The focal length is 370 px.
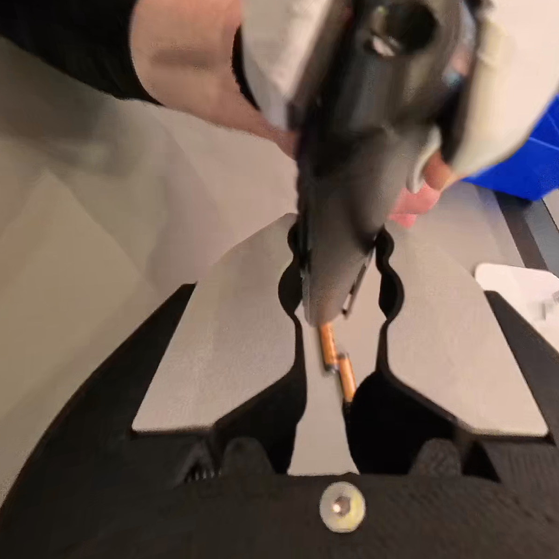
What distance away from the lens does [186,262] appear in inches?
11.93

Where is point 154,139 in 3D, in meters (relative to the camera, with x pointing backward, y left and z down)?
(-0.343, 0.105, -0.126)

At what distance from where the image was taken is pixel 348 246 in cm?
9.4

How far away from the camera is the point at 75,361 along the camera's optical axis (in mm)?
254

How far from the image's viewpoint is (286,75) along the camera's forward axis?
0.164 ft

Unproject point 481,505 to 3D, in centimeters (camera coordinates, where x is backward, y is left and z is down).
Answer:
(-4.9, -2.7, 3.0)

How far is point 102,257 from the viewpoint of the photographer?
0.286 meters

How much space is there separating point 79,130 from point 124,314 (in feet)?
0.534

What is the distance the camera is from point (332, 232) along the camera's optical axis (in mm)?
84

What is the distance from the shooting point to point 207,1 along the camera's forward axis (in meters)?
0.208

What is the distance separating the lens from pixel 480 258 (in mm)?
418

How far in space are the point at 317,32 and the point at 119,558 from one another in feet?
0.235

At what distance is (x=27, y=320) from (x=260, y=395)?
0.235 meters

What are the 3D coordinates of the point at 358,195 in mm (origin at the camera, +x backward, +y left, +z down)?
(-66, -15, -16)

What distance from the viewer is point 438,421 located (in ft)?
0.208

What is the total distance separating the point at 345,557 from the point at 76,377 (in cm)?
23.9
